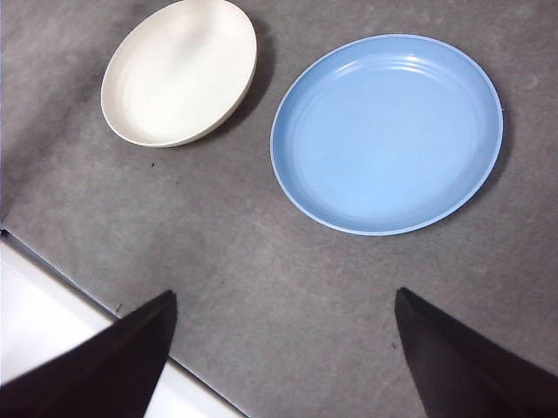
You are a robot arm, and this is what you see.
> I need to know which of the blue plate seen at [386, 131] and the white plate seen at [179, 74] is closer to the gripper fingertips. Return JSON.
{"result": "blue plate"}
